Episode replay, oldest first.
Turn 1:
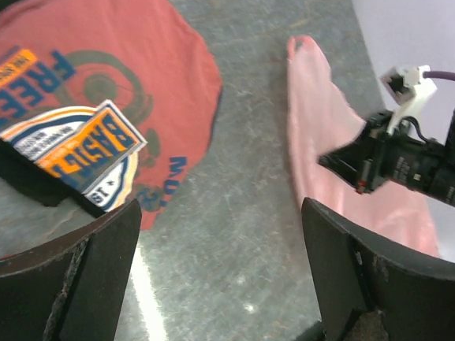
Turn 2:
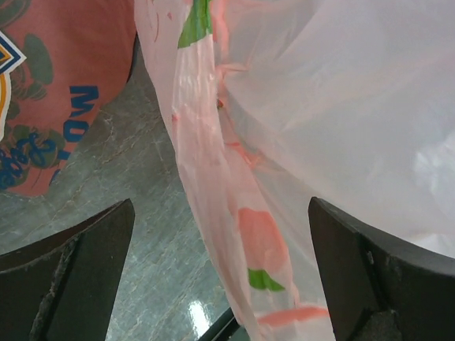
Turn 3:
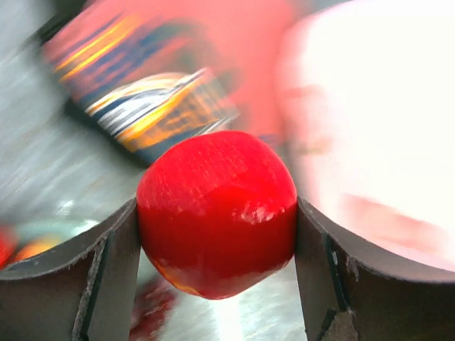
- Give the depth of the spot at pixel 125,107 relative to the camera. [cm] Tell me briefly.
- Roughly 31.6cm from the viewpoint.
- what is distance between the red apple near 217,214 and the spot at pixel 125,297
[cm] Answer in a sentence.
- I'd say 4.3cm.
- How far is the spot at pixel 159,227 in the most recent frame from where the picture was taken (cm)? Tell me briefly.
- About 12.0cm from the camera.
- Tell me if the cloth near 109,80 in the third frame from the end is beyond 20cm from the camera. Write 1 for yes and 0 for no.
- 1
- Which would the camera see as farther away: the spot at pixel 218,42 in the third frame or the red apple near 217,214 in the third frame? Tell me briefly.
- The spot at pixel 218,42 in the third frame.
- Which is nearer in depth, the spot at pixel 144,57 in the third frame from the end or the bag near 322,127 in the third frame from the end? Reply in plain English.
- Going with the spot at pixel 144,57 in the third frame from the end.
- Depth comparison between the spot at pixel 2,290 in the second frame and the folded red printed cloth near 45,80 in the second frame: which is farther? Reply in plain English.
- the folded red printed cloth near 45,80 in the second frame
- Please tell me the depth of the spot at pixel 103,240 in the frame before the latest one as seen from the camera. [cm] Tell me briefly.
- 11.1cm.
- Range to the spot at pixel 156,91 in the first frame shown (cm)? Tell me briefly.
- Around 35.7cm.
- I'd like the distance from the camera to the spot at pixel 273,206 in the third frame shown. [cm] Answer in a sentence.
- The depth is 12.0cm.
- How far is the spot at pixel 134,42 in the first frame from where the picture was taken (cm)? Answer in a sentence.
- I'd estimate 33.9cm.
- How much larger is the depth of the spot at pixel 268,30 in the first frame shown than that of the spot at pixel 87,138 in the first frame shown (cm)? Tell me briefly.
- 26.5cm, approximately.
